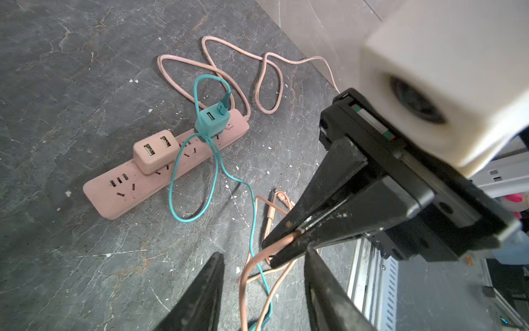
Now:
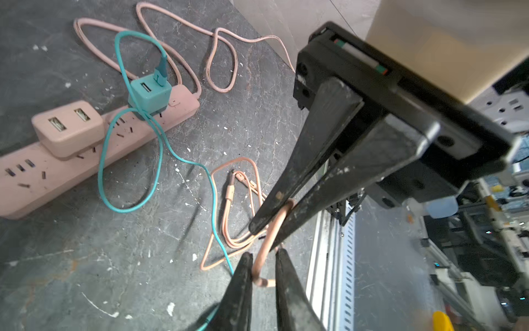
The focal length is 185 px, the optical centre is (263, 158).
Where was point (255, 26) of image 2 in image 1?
[300, 47]
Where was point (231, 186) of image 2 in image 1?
[273, 205]
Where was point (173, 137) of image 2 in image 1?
[225, 156]
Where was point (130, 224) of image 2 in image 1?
[188, 232]
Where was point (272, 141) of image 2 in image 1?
[313, 162]
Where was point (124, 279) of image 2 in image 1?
[182, 281]
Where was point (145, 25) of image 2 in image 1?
[207, 55]
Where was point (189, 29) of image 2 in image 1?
[242, 56]
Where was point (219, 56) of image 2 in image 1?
[267, 79]
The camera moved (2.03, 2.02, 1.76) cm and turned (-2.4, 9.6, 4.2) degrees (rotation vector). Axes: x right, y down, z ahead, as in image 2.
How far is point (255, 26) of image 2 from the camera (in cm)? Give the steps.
In image 1: (300, 47)
Lens distortion: small, but non-square pixels can throw off triangulation
Depth by eye: about 62.0 cm
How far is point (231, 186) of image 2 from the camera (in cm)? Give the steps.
In image 1: (273, 205)
Lens distortion: small
Corrected for the turn = (273, 205) rotated by (2.4, -9.6, -4.2) degrees = (245, 197)
Disparity in x = 245 - 231 = 14 px
Pixels from centre = 245 - 263 = -18 px
Depth = (focal length * move right - pixels from centre * move ahead) / disparity = (185 * 2.03 - (-18) * 1.76) / 14 = (375.55 - (-31.68)) / 14 = 407.23 / 14 = 29.1 cm
